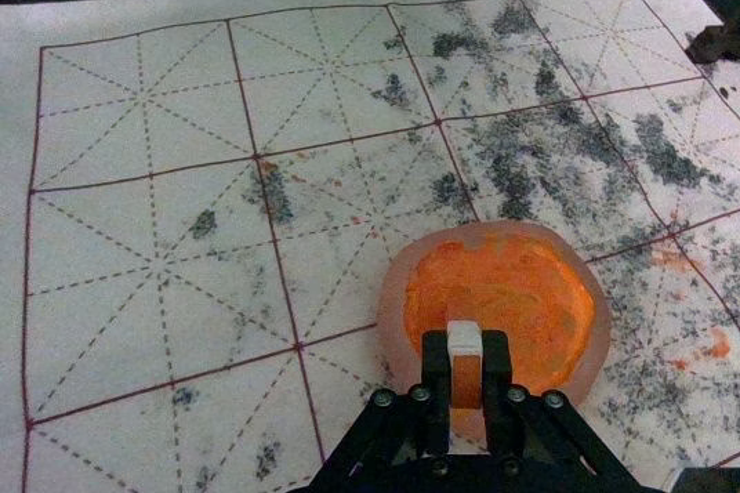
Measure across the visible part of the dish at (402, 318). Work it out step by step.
True span ~ 10.0 cm
Edges: (382, 299), (609, 318)
Span in the image = sqrt((609 - 382)**2 + (318 - 299)**2) = 228 px
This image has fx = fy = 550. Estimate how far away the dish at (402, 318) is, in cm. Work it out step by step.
Distance from the camera = focal length * true span / span in the image = 550 * 10.0 / 228 = 24.1 cm
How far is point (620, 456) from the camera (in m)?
0.220
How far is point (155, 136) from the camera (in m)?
0.269
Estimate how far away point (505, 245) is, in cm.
25.0
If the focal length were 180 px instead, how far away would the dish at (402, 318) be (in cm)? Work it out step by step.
Distance from the camera = focal length * true span / span in the image = 180 * 10.0 / 228 = 7.9 cm
